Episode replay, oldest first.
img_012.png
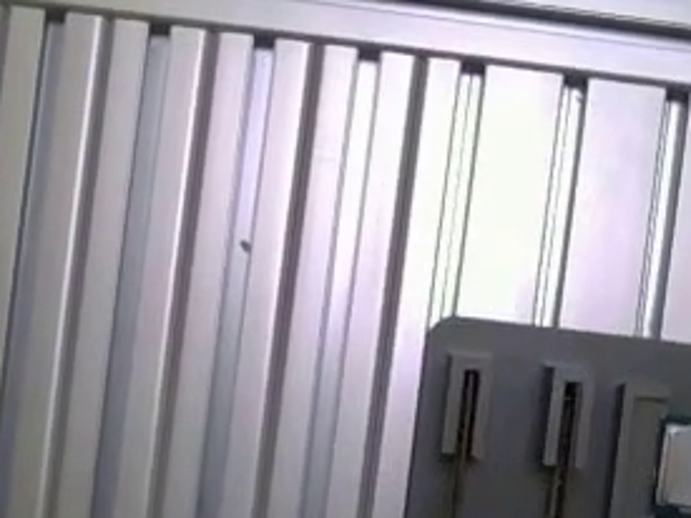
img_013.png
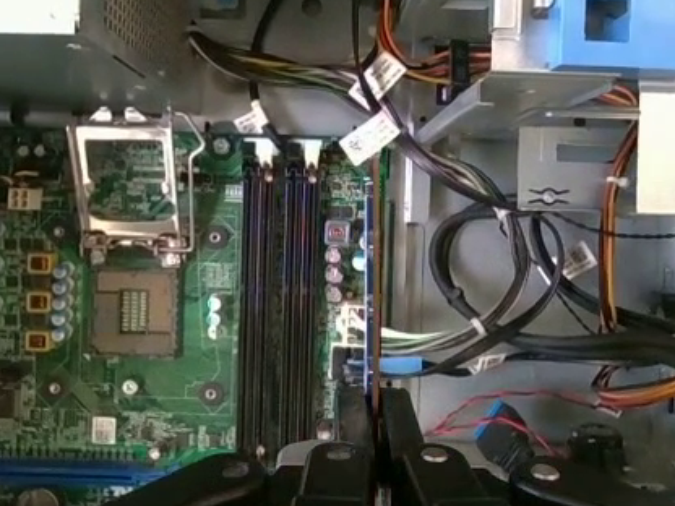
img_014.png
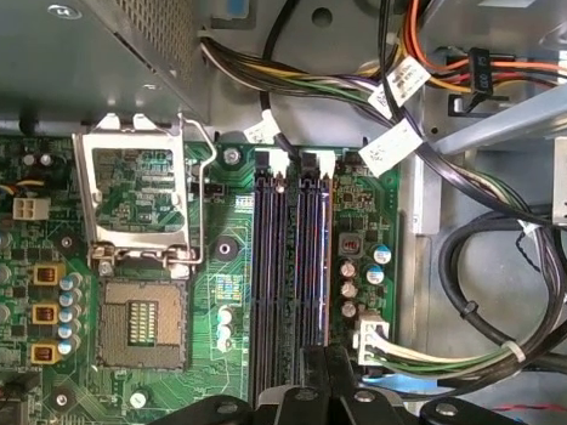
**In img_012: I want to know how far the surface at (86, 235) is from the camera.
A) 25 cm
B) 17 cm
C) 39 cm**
C

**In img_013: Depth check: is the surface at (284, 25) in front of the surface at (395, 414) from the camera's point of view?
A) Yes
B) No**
B

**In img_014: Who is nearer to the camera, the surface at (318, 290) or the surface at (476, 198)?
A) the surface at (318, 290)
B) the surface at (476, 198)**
B

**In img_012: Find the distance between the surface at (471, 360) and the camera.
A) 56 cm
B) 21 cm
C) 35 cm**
C

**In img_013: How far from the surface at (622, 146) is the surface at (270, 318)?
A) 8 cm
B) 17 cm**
B

